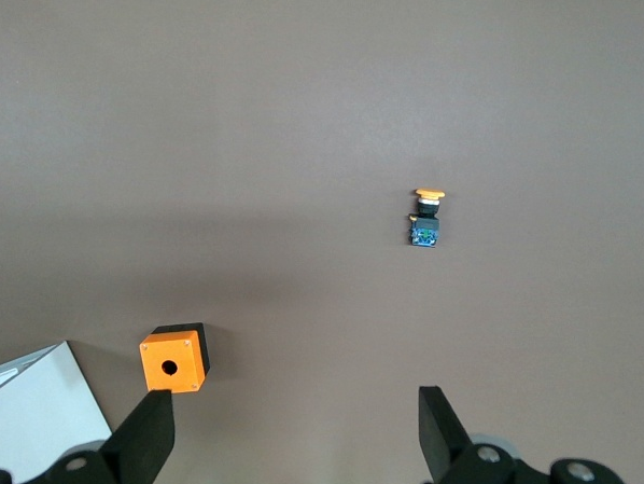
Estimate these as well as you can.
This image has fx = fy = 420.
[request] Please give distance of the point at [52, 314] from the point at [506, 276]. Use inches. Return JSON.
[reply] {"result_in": 27.0}
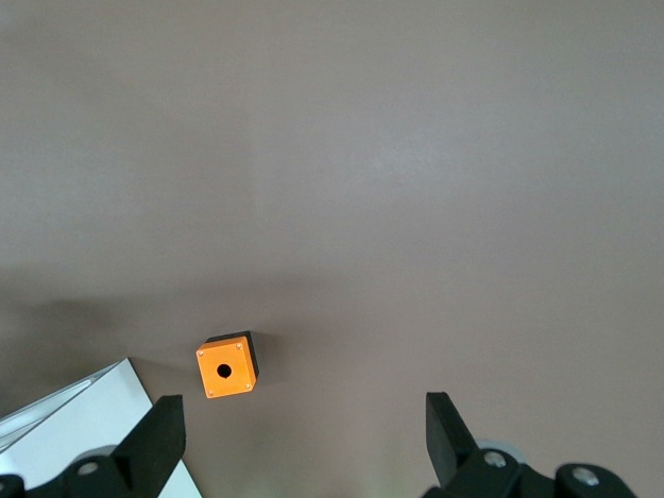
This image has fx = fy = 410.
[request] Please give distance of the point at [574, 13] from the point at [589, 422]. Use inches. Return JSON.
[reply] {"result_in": 25.8}
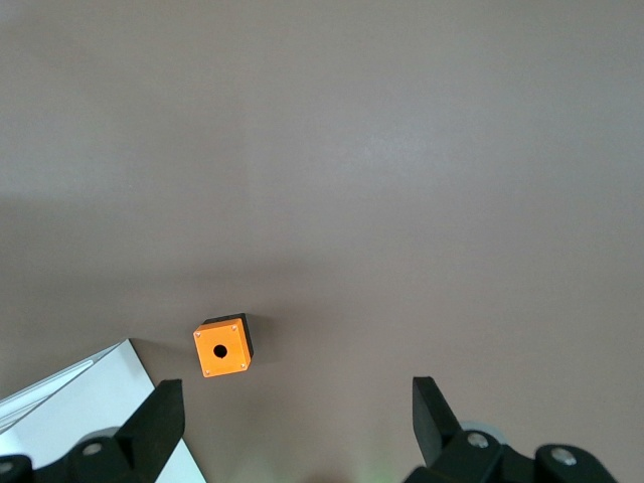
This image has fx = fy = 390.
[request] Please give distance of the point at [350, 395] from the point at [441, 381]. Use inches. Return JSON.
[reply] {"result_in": 6.4}
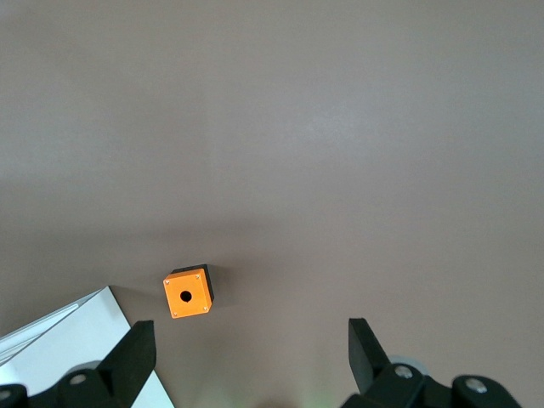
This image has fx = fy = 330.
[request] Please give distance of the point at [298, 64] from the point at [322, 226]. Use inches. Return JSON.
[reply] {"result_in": 12.4}
